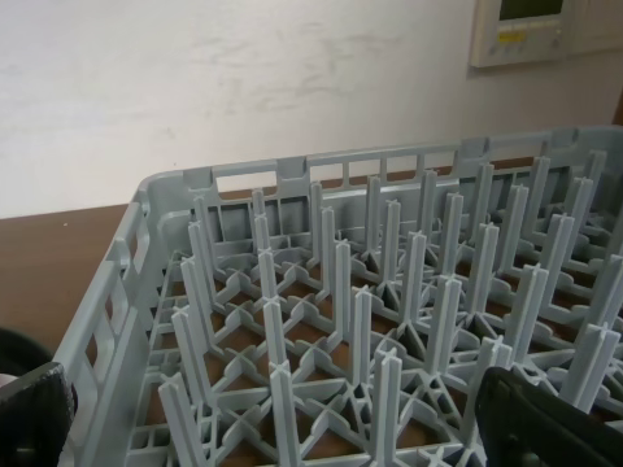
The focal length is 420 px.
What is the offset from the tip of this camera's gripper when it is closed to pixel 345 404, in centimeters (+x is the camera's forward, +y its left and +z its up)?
(18.2, -3.2, -7.6)

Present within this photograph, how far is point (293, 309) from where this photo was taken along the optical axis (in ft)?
1.14

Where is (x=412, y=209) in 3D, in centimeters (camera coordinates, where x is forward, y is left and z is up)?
(45.1, -10.3, 2.5)

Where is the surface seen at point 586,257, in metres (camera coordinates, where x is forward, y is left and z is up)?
(0.415, -0.252, -0.022)

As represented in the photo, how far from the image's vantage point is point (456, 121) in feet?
2.08

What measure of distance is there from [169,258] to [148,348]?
13.1 centimetres

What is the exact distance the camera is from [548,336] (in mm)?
322

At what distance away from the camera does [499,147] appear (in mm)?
453

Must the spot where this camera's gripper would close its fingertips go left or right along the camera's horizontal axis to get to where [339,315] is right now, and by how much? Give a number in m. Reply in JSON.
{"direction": "right", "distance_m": 0.031}

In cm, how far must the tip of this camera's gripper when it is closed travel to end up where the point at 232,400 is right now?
20.1

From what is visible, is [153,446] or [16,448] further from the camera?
[153,446]

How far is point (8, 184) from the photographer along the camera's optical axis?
55.8cm

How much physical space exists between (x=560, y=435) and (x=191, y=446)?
19.0 centimetres

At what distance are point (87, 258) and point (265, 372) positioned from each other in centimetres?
30.0

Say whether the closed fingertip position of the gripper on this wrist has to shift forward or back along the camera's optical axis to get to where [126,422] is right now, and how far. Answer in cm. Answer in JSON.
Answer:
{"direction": "forward", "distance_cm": 15.1}

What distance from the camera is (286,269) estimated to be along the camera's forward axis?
0.40 m

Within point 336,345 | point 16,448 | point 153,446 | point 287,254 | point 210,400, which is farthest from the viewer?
point 287,254

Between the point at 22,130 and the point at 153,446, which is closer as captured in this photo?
the point at 153,446

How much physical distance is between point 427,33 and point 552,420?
1.903 feet

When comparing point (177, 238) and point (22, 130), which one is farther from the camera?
point (22, 130)

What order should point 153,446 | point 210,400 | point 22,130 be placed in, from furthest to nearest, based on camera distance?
point 22,130 → point 210,400 → point 153,446

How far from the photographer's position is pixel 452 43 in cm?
57.6

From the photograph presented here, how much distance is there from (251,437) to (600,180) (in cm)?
43.2

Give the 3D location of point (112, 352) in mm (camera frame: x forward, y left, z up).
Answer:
(248, 123, -74)

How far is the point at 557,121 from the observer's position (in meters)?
0.66

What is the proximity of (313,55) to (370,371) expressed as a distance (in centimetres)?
41.8

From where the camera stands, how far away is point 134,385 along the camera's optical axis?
0.27 metres
